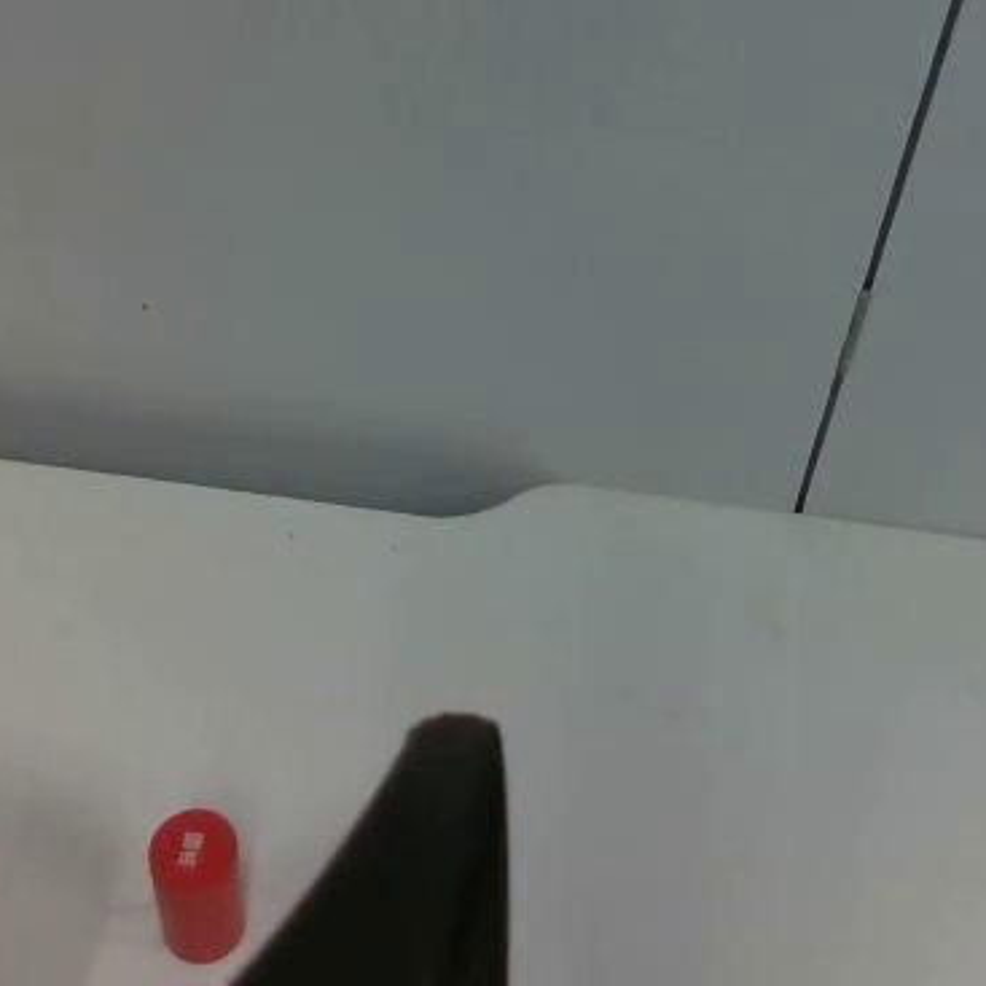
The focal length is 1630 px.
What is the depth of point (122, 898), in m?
0.602
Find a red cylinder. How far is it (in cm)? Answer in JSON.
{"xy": [194, 882], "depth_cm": 54.4}
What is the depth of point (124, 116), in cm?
61.3
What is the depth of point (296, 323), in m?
0.688
